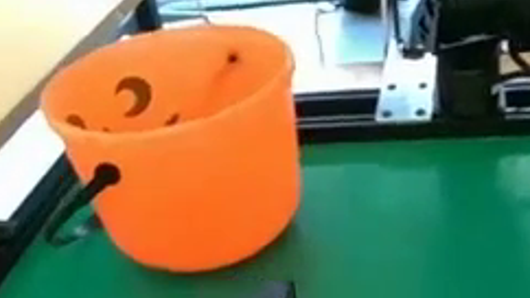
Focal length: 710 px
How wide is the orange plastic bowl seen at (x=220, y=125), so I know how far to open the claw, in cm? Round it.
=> 15
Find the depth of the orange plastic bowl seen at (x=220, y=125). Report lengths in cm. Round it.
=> 43
